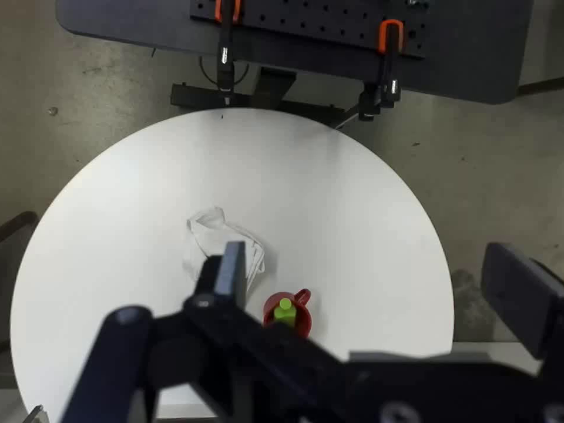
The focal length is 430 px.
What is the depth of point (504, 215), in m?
1.759
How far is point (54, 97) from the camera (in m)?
1.568
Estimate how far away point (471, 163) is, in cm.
172.4
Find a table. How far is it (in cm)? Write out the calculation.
Position in the image: (349, 234)
Edges: (15, 285), (426, 214)
Size in the image = sqrt((426 - 15)**2 + (285 - 214)**2) = 417 px
Actual size ~ 83.3 cm
Depth = focal length * actual size / size in the image = 430 * 83.3 / 417 = 85.9 cm
